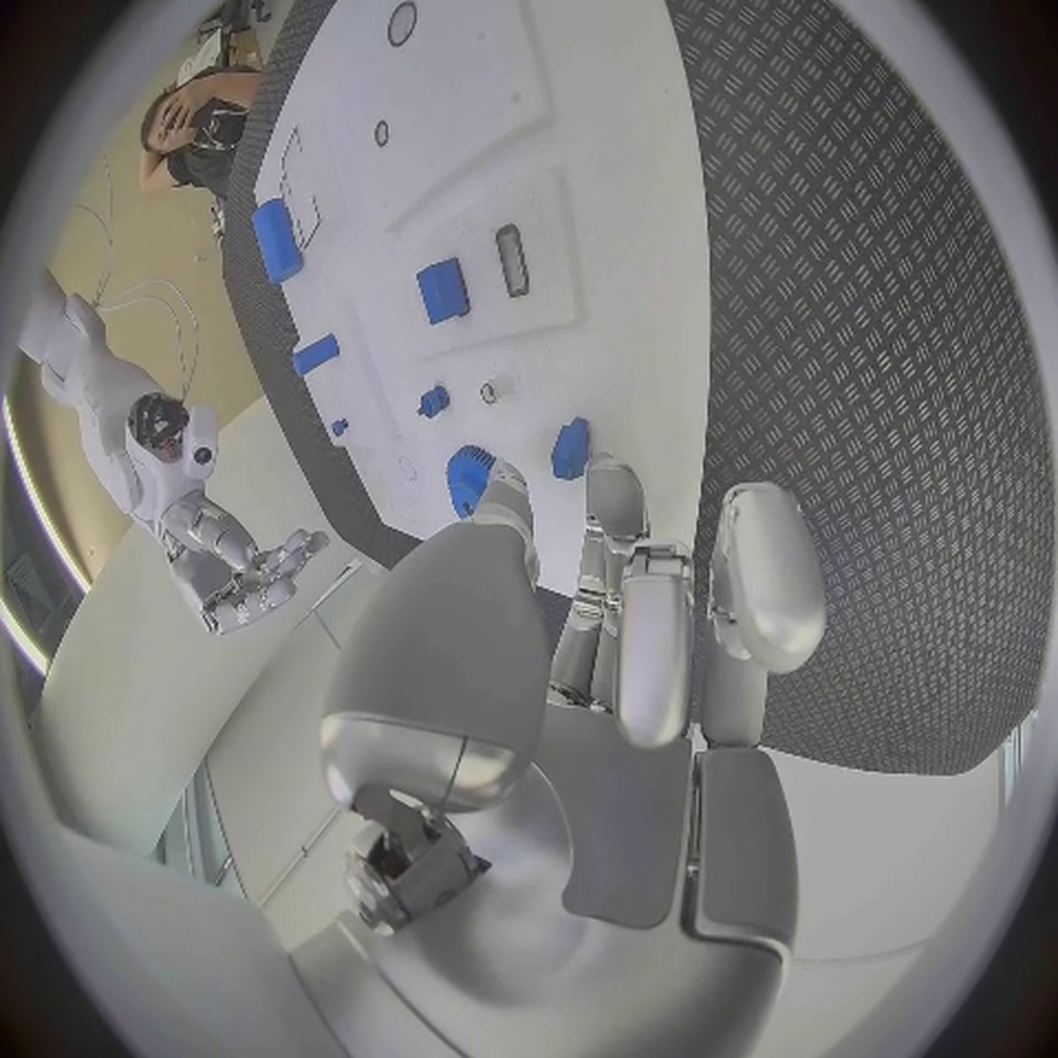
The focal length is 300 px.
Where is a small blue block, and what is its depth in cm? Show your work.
Pixel: (441, 285)
Opposite edges: (436, 265), (451, 315)
Apparent size = sqrt((451 - 436)^2 + (315 - 265)^2) = 52 px
Actual size: about 2.1 cm
Depth = focal length * actual size / apparent size = 300 * 2.1 / 52 = 12.1 cm
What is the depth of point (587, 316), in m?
0.109
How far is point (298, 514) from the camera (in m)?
1.249
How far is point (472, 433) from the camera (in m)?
0.192
